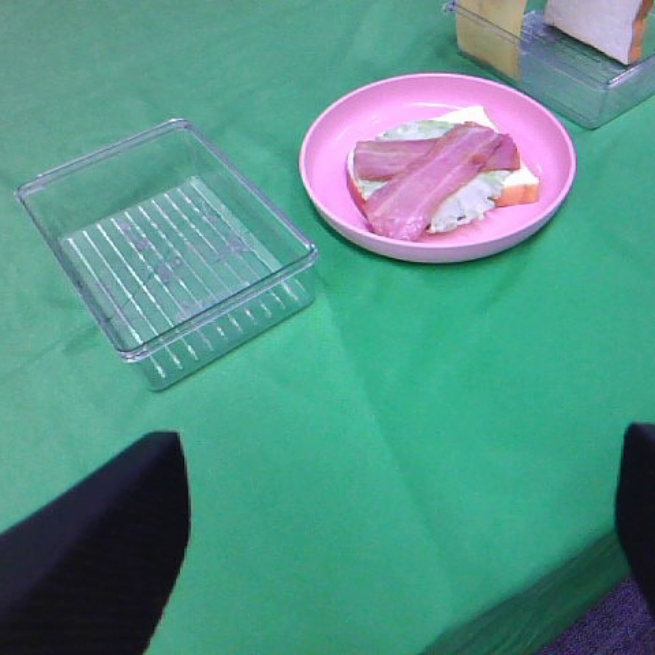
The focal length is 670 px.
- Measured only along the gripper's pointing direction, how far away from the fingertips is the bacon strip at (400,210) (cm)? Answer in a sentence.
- The forward distance from the fingertips along the gripper's axis to the bacon strip at (400,210) is 37.4 centimetres.
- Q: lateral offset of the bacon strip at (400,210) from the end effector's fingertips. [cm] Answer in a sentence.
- The lateral shift required before the jaws line up with the bacon strip at (400,210) is 0.6 centimetres right.
